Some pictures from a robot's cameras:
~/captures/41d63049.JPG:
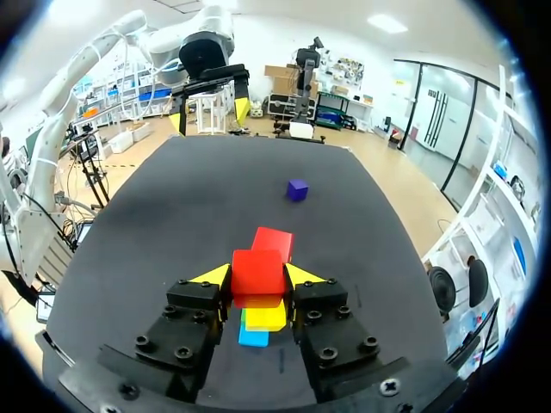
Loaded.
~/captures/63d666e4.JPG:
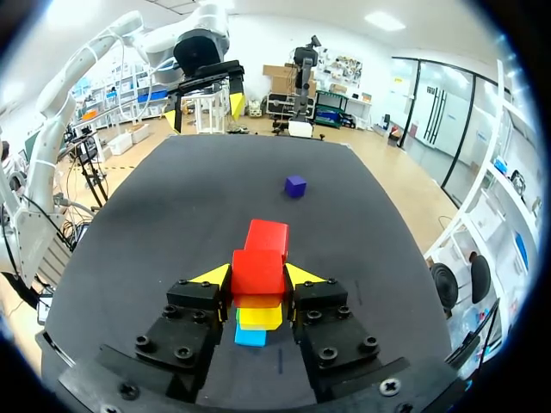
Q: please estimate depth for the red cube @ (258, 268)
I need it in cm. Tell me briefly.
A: Looks like 10.0 cm.
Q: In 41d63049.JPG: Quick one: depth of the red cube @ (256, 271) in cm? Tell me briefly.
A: Approximately 9.5 cm.
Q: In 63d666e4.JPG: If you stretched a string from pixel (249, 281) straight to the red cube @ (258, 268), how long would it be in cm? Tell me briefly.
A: ~1.0 cm
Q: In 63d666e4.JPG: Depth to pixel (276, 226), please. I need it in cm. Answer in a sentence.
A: I'd say 13.7 cm.
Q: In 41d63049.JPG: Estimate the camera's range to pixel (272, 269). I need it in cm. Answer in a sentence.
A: I'd say 9.6 cm.
